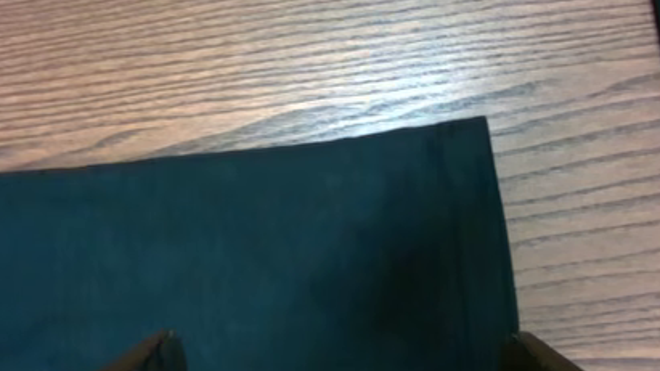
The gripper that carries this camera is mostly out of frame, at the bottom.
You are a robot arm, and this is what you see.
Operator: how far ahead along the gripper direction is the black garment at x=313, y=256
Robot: About 131 millimetres, forward only.
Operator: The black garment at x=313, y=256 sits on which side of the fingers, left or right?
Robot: The black garment at x=313, y=256? left.
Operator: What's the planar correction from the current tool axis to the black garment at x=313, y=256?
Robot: It's 12 millimetres to the left and 66 millimetres down in the gripper's frame.
